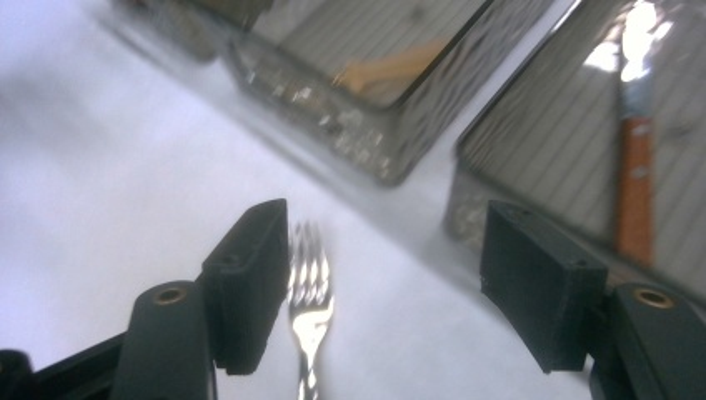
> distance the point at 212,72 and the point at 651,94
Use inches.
11.8
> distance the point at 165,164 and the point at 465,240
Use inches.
8.1
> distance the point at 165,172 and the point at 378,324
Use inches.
6.9
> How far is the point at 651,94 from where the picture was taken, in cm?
21.9
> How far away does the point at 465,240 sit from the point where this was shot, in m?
0.194
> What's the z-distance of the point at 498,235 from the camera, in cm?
8.9
